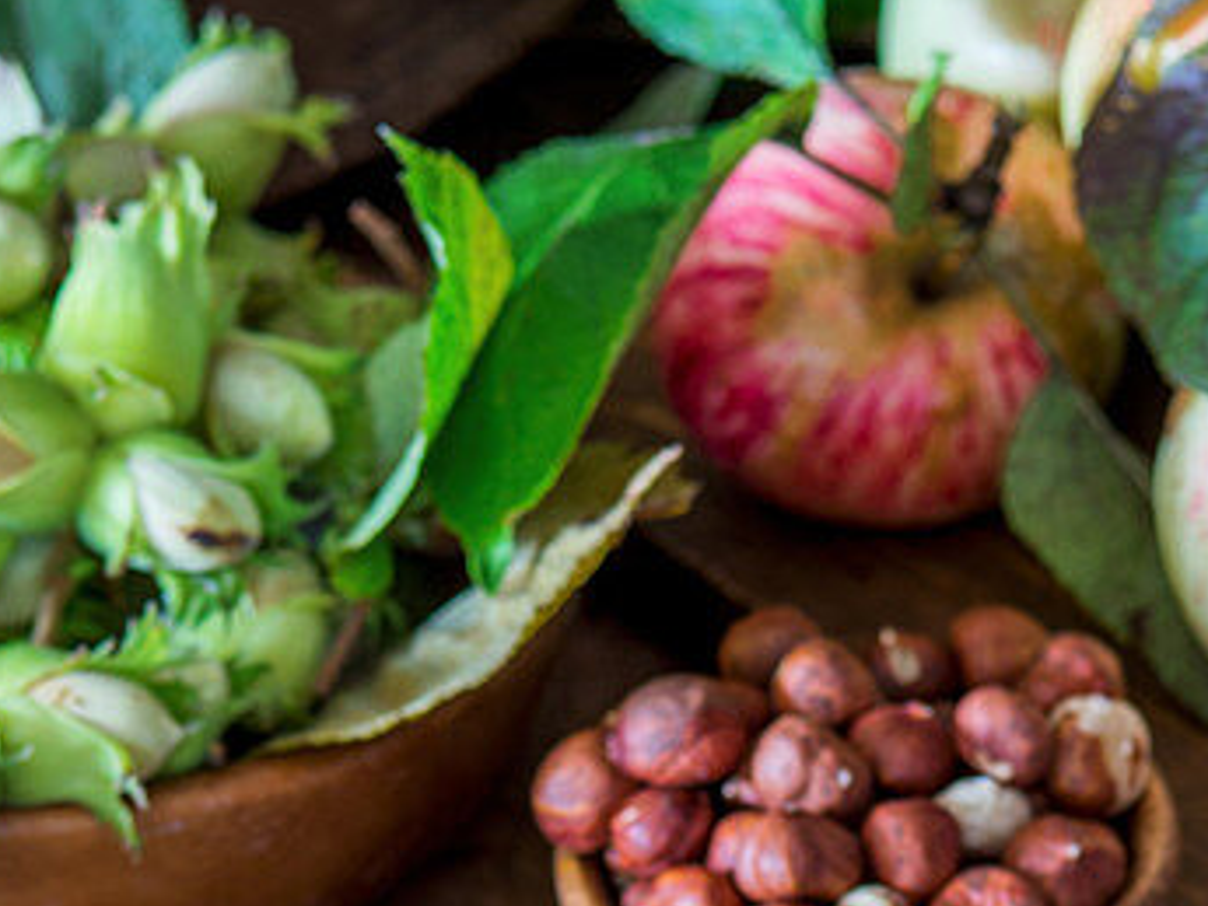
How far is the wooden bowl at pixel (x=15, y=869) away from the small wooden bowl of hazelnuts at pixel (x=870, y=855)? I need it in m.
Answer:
about 0.133 m
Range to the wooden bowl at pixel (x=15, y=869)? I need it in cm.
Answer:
about 88.8 cm
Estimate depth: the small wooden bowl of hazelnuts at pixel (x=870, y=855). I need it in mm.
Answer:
about 877 mm
